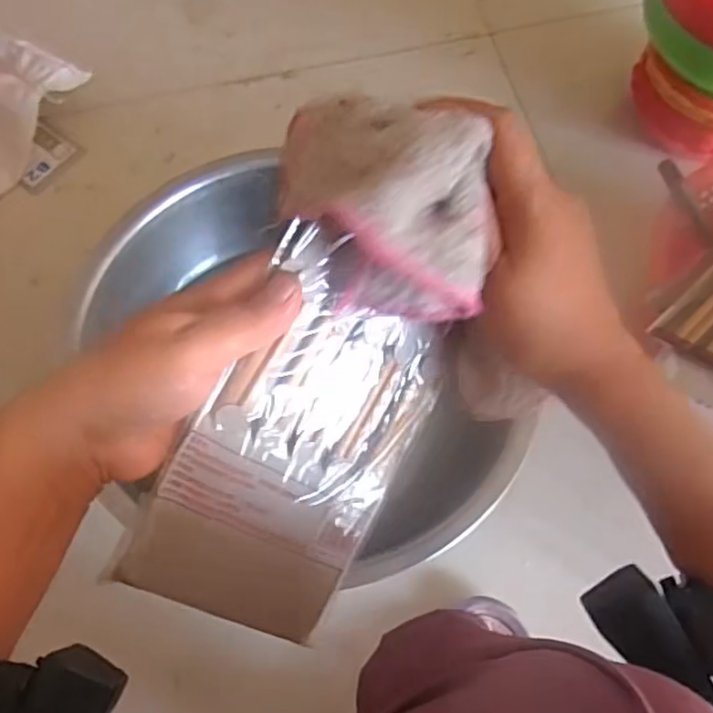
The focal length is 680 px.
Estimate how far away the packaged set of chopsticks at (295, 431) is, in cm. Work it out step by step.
Edges: (344, 239), (160, 596)
True span ≈ 19.9 cm
Span in pixels = √((344 - 160)² + (596 - 239)²) = 402 px
Distance from the camera = focal length × true span / span in pixels = 680 × 19.9 / 402 = 33.7 cm
